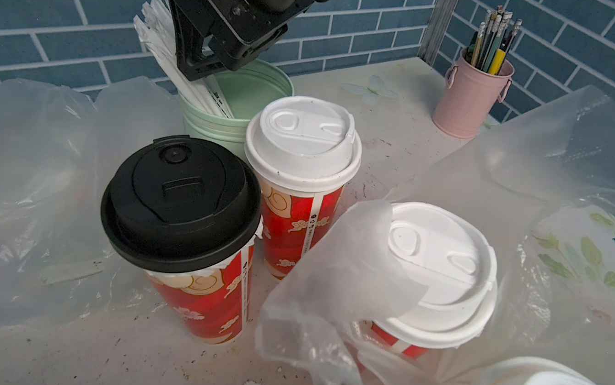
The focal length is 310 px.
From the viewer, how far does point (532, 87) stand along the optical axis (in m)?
0.61

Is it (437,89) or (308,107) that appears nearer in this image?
(308,107)

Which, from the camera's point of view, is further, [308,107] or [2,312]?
[2,312]

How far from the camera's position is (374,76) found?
0.66 m

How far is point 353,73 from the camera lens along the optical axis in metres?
0.65

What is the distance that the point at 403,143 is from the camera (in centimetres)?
53.3

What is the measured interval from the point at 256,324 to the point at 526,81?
0.68 metres

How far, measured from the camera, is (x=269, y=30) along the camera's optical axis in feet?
0.67

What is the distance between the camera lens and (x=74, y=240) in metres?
0.35

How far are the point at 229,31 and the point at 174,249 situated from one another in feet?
0.41

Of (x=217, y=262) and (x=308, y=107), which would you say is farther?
(x=308, y=107)

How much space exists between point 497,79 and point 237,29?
0.46 meters

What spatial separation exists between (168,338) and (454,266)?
27.1 cm

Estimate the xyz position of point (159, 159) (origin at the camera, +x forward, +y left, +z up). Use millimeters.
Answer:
(192, 87, 17)

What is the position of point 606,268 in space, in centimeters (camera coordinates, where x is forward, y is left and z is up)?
(40.4, -43.3, -10.3)

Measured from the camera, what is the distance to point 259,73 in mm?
324

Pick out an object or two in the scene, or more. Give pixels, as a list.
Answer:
- plastic bag [325, 289]

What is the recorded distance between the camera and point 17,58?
1.461 ft
